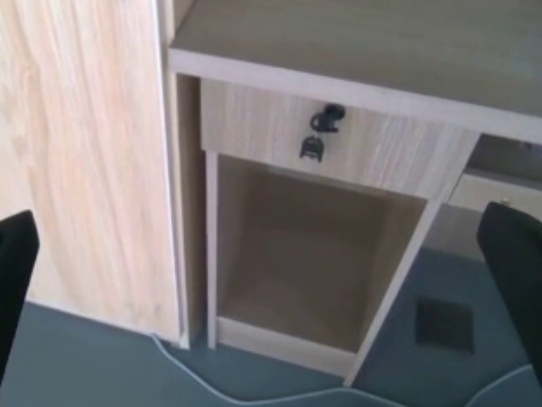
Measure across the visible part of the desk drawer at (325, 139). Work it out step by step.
Actual span: about 29.6 cm
Opposite edges: (203, 116), (463, 167)
Span in the image = sqrt((463 - 203)^2 + (167 - 116)^2) = 265 px
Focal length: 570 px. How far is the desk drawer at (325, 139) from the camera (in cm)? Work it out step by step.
Distance from the camera = focal length * actual span / span in the image = 570 * 29.6 / 265 = 63.7 cm
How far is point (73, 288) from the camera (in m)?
1.038
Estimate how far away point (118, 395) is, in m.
1.106
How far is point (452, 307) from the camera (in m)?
1.245
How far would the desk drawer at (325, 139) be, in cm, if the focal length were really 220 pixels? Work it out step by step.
Distance from the camera = focal length * actual span / span in the image = 220 * 29.6 / 265 = 24.6 cm
